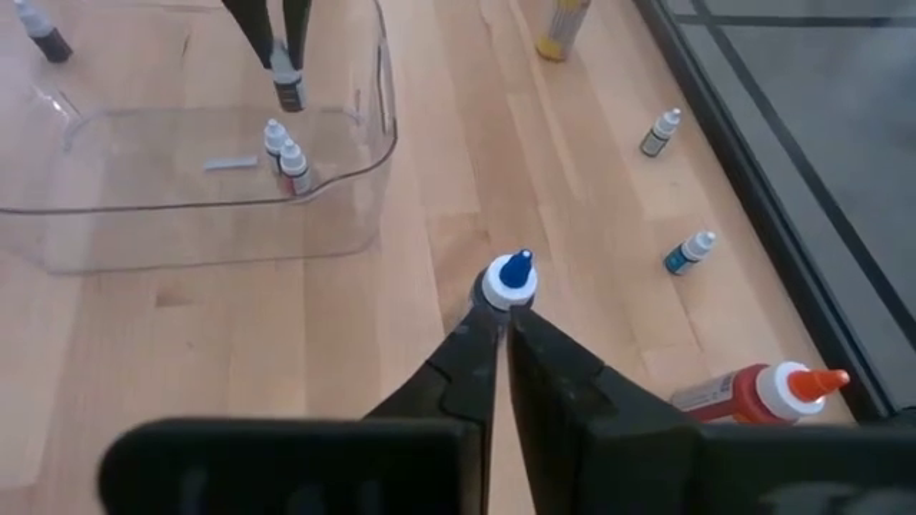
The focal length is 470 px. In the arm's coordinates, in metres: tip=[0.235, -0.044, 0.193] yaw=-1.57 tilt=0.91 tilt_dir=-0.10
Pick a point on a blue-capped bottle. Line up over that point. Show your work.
Blue-capped bottle: at (504, 288)
Where the gripper would land: (432, 458)
Offset right in the picture ≈ 0.028 m
Offset up in the picture ≈ 0.070 m
Picture right, in the arm's axes = (cos(yaw), sin(yaw)) = (cos(-1.57), sin(-1.57)) = (0.001, -1.000)
Picture up, in the arm's axes = (-sin(yaw), cos(yaw)) = (1.000, 0.001)
Move = offset right · picture right + offset up · picture up = 0.028 · (0.001, -1.000) + 0.070 · (1.000, 0.001) = (0.070, -0.028) m
Target = tip + move = (0.235, -0.044) + (0.070, -0.028) = (0.305, -0.072) m
Distance to move = √(0.070² + (-0.028)²) = 0.075 m
Lined up to begin with (within 0.02 m)? 0.075 ≥ 0.02, so no
